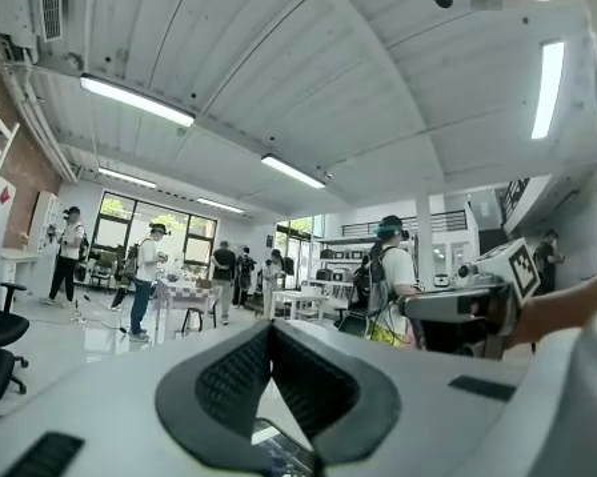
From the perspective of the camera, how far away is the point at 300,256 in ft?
17.640

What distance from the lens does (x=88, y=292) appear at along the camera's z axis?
10.145 ft

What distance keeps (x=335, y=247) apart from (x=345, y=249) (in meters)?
0.291

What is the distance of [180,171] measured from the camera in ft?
11.589

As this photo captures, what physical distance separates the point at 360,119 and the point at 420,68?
87.5cm

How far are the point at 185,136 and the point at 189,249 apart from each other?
300.3 cm

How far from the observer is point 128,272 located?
6.359ft

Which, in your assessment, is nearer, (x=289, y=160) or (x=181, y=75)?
(x=181, y=75)

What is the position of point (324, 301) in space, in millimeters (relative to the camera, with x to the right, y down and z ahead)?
(520, 1242, 3917)

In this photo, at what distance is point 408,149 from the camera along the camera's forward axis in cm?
257.5

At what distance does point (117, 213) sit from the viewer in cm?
409.1

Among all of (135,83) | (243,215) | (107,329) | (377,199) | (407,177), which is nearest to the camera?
(135,83)

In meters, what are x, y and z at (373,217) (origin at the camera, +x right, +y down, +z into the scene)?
(1.895, -0.499, 4.972)

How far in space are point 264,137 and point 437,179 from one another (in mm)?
3072

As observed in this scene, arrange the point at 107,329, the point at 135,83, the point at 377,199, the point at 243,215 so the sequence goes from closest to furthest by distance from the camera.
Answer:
the point at 135,83 < the point at 107,329 < the point at 377,199 < the point at 243,215

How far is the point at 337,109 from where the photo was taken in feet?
6.589

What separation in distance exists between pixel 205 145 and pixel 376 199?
338.9 cm

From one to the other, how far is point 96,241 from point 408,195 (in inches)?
291.53

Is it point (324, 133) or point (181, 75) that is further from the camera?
point (324, 133)

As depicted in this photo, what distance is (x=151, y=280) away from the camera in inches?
84.54

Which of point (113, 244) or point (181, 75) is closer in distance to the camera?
point (181, 75)

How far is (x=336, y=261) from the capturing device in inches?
159.24

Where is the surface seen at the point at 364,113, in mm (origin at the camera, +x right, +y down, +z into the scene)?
(786, -1397, 2032)
